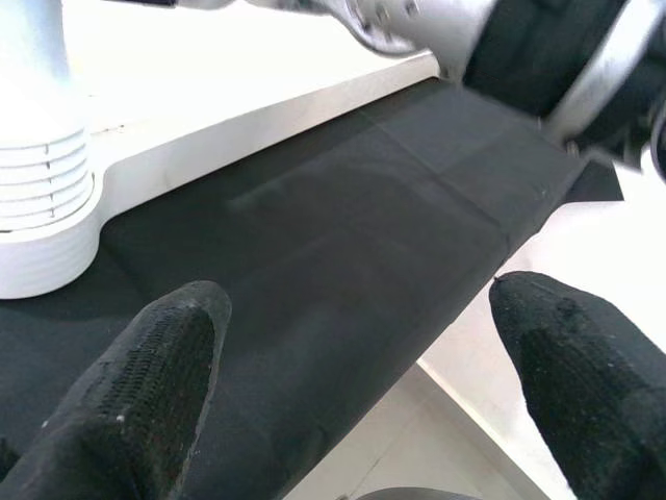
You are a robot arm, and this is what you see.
the spot at pixel (x=279, y=268) distance to camera - 27.6 centimeters
distance from camera to the spot at pixel (x=614, y=327) - 7.0 centimeters
depth reading for the spot at pixel (x=271, y=403) - 22.1 centimeters
